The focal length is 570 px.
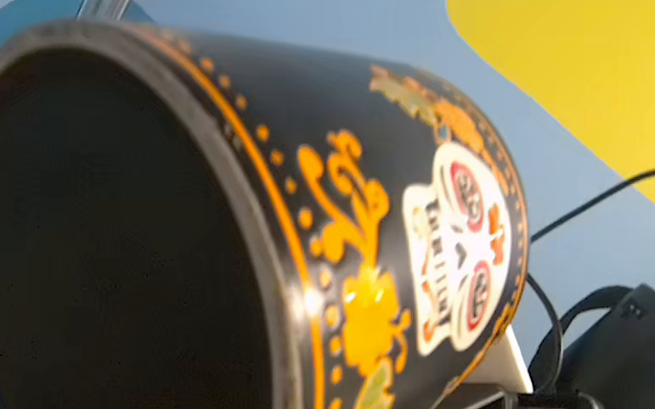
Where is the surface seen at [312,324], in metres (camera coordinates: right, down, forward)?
(-0.003, 0.017, 0.082)

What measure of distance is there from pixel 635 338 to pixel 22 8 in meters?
0.62

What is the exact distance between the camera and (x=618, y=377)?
11.00 inches

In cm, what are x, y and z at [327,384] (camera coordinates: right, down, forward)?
(-0.1, 2.6, 8.5)

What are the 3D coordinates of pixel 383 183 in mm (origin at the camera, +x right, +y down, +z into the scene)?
(8, -2, 101)

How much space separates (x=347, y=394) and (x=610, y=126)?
24.45 inches

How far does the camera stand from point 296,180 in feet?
0.28

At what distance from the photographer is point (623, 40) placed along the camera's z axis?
2.088ft

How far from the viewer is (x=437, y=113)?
5.05 inches

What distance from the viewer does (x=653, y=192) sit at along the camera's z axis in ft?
2.13

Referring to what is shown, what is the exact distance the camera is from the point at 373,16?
26.05 inches

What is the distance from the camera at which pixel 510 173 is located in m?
0.15

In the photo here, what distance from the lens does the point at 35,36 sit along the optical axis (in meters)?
0.09

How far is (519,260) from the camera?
14.6 cm
